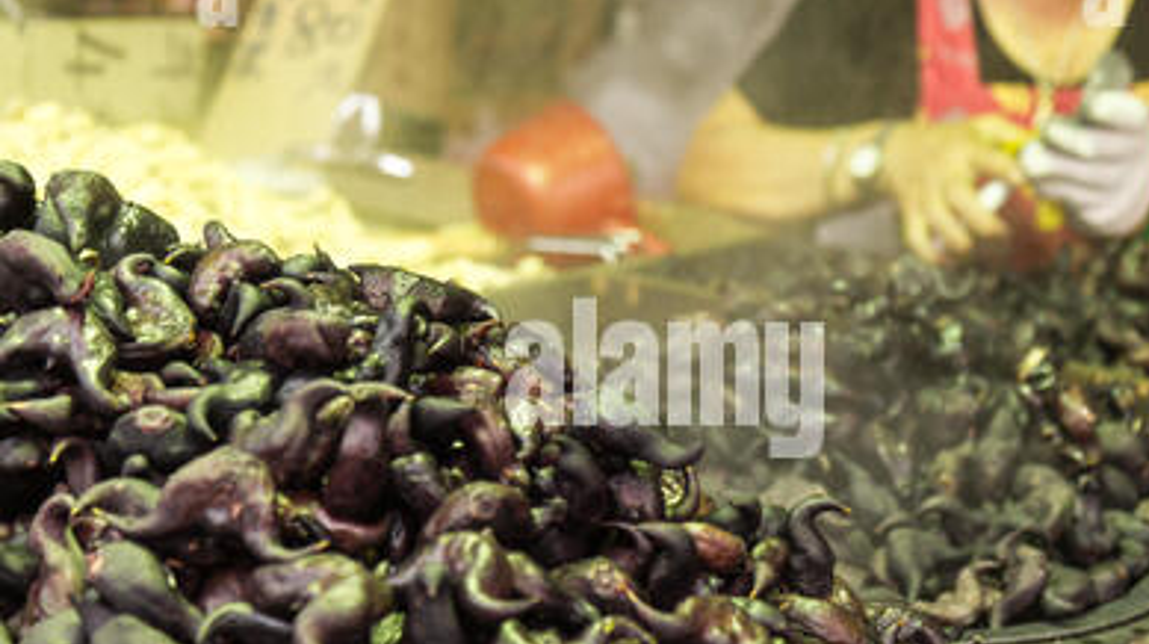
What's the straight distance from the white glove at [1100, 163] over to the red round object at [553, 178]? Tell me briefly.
Somewhere around 1.4 ft.
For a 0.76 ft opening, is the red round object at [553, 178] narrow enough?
Yes.
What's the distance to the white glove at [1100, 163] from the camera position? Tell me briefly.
I'd estimate 5.1 ft.
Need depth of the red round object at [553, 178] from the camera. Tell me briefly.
That's 5.5 ft.
